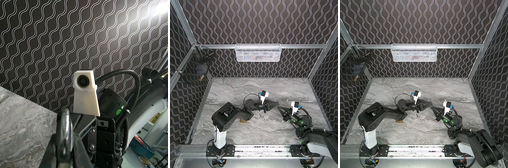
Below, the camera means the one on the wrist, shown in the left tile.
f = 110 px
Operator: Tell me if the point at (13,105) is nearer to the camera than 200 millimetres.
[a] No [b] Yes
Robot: [a] No
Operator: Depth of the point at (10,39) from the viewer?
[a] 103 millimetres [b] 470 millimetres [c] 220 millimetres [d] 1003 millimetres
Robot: [b] 470 millimetres
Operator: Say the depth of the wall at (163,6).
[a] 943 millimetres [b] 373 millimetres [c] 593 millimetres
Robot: [c] 593 millimetres
